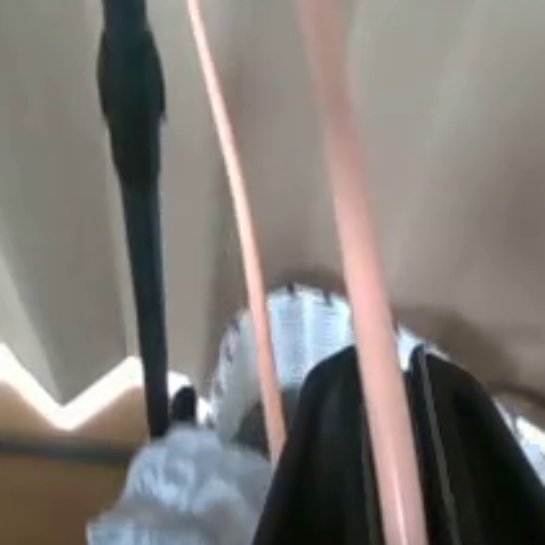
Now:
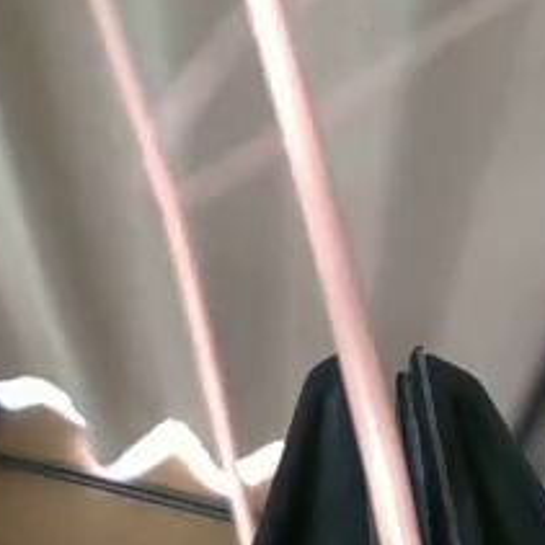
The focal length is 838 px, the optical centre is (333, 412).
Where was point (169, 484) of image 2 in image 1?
out of view
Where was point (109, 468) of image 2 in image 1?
out of view
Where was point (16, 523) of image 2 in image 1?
out of view
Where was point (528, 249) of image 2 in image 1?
hidden
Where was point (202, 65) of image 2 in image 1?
out of view
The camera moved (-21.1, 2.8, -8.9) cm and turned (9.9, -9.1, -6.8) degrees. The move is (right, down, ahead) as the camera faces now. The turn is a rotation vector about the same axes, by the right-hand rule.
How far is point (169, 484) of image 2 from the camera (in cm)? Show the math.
Match in image 1: out of view, so can't triangulate
Estimated depth ≈ 131.4 cm
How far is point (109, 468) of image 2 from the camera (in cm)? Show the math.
Match in image 1: out of view, so can't triangulate
Estimated depth ≈ 131.4 cm
